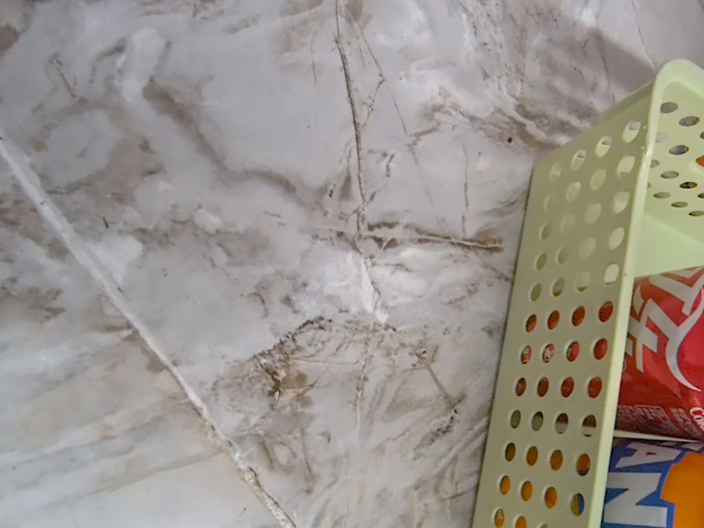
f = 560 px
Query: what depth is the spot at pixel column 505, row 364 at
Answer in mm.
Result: 280 mm
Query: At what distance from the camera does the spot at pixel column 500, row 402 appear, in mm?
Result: 274 mm
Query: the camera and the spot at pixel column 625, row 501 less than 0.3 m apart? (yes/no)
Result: Yes
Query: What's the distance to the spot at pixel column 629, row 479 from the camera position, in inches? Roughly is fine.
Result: 8 in
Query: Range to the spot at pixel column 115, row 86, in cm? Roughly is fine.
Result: 24 cm
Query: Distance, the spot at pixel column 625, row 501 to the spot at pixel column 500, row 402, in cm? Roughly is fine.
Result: 8 cm
